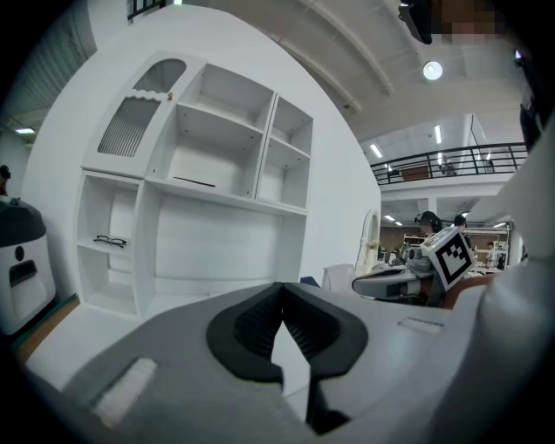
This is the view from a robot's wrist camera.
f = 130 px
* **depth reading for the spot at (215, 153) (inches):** 25.2
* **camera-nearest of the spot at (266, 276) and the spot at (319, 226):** spot at (266, 276)
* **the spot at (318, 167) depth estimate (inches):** 41.4
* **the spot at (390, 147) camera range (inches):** 140.1
